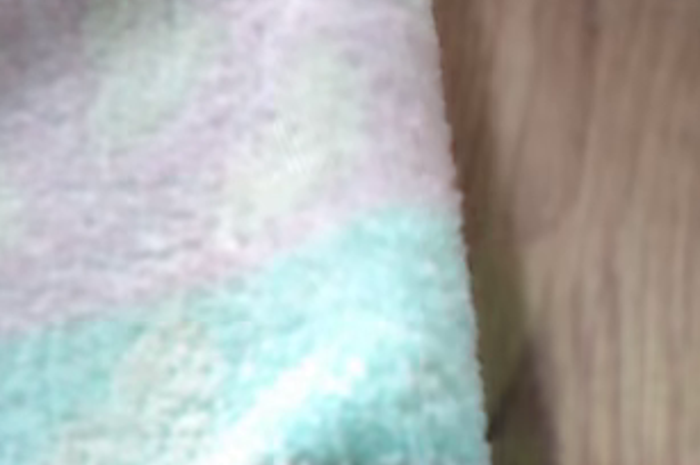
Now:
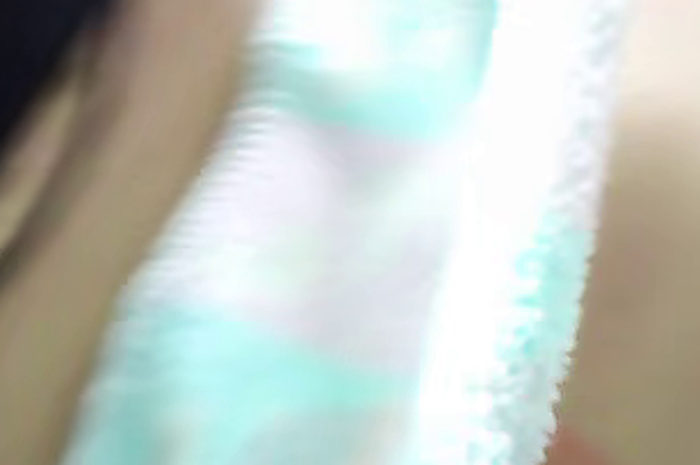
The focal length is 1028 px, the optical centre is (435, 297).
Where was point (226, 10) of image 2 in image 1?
out of view
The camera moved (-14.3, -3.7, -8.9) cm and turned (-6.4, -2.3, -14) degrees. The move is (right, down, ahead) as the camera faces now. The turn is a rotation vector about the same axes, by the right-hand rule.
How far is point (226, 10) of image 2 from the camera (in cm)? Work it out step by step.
Same point in image 1: out of view, so can't triangulate
Depth ≈ 36.7 cm
